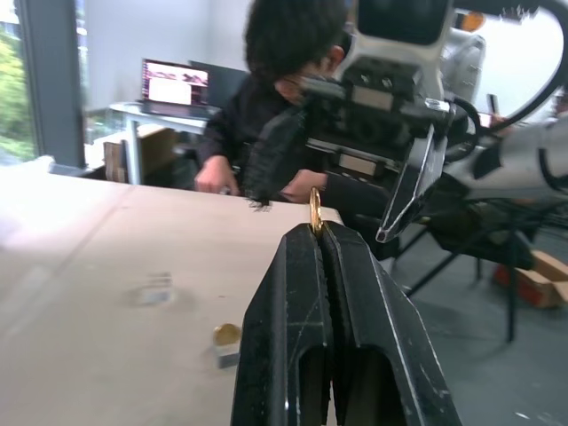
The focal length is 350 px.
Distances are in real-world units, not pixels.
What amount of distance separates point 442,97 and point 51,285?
1.302ft

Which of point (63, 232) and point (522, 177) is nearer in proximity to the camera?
point (522, 177)

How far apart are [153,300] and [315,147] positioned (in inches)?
10.61

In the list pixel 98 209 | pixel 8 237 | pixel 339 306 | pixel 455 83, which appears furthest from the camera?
pixel 98 209

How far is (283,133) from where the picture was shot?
0.159 metres

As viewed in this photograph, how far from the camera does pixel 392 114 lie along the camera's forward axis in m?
0.166

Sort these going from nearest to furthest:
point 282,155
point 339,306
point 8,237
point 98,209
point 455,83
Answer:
1. point 339,306
2. point 282,155
3. point 455,83
4. point 8,237
5. point 98,209

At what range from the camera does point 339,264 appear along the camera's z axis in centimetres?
7.1

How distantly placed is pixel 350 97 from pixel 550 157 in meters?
0.191

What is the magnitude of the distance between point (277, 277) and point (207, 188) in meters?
0.844

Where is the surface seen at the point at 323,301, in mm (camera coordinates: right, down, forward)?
(7, 16, 63)

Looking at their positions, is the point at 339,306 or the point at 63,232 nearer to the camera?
the point at 339,306

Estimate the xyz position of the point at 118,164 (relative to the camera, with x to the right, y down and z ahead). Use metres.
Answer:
(-0.705, -0.208, 1.454)

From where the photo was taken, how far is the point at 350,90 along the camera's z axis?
6.63 inches

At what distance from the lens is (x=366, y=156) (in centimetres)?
17.8

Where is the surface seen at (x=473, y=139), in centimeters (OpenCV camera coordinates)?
(13.9, -5.6, 26.0)

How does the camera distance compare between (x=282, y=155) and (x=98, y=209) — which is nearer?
(x=282, y=155)

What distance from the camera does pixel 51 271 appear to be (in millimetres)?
380

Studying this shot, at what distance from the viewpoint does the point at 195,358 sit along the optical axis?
0.304 meters

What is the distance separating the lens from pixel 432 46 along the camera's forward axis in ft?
0.559

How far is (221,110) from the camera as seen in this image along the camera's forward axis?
1065 mm

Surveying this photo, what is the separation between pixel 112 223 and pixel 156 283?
16.4cm

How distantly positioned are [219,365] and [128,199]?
0.375 m
